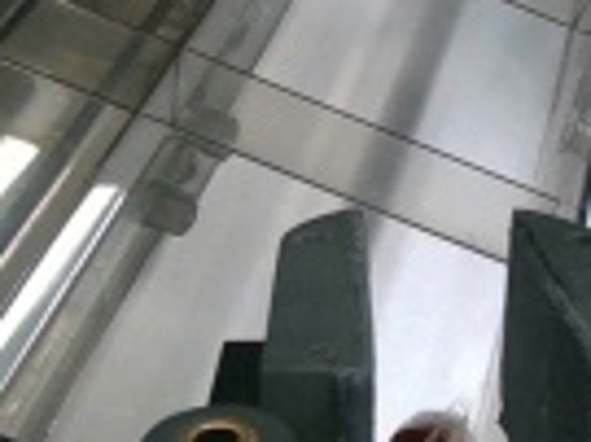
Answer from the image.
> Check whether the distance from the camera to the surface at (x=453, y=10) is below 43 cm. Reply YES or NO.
YES
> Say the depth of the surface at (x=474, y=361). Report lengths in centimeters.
Roughly 22.3 cm from the viewpoint.
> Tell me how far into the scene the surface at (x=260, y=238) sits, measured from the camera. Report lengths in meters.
I'd say 0.237 m.
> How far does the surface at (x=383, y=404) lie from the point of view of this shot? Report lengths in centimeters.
It's 21.3 cm away.
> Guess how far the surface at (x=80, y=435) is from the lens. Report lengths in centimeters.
19.9 cm.
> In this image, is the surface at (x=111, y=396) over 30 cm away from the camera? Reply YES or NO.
NO
